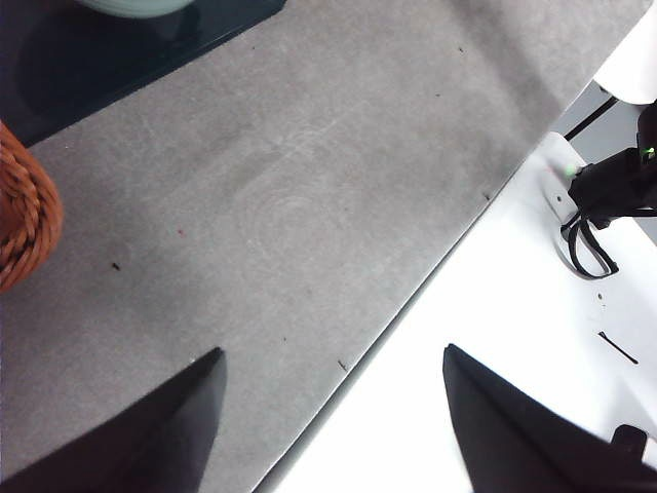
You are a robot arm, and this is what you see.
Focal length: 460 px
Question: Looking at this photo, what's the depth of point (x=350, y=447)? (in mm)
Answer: 309 mm.

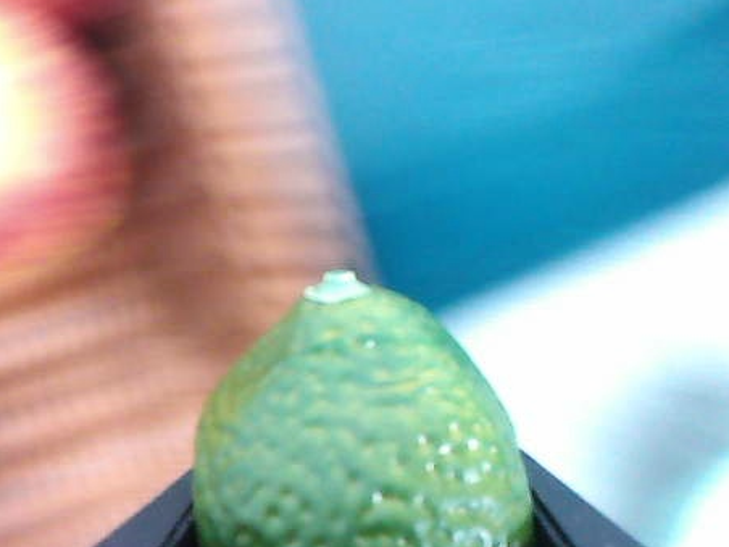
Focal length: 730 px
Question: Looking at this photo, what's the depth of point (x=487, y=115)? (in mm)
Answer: 300 mm.

